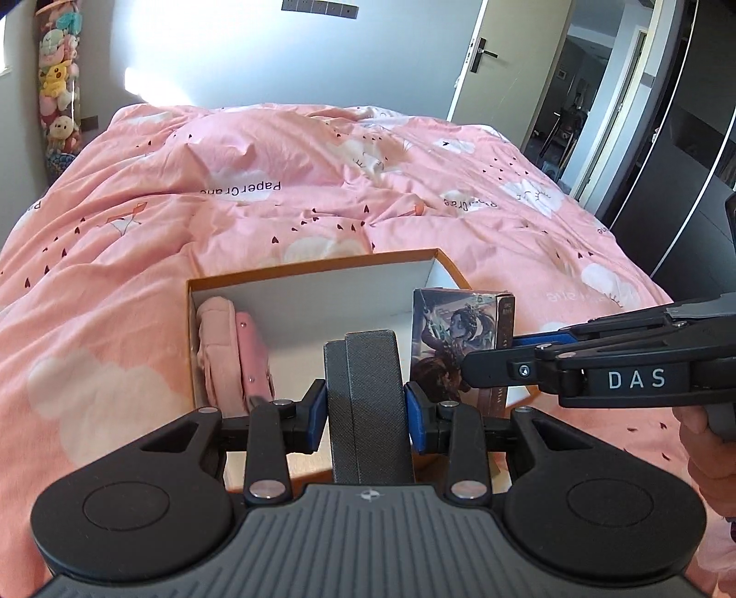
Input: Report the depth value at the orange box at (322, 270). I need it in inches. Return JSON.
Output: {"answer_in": 14.9}
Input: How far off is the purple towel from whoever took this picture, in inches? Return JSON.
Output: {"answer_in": null}
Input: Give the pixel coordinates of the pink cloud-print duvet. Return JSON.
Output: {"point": [299, 184]}
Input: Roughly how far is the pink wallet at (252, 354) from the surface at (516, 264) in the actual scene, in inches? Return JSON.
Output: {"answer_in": 15.2}
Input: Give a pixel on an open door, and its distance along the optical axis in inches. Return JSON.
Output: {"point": [512, 73], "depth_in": 72.6}
